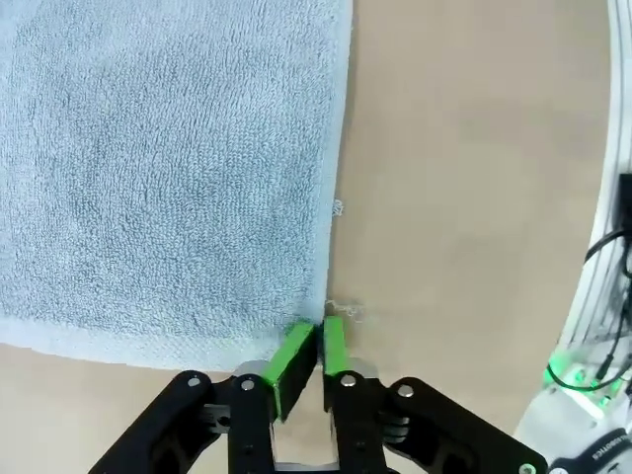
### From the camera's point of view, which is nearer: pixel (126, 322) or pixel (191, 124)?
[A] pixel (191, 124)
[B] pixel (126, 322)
[A]

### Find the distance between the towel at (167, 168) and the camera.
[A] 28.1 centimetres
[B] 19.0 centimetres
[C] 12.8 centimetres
[C]

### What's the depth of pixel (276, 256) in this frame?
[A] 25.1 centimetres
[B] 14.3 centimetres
[B]

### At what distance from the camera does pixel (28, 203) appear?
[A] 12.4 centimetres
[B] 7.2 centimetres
[A]

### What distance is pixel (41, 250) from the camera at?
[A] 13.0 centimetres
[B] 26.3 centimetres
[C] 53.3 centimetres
[A]

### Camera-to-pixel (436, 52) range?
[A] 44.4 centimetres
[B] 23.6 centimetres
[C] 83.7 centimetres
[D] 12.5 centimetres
[D]

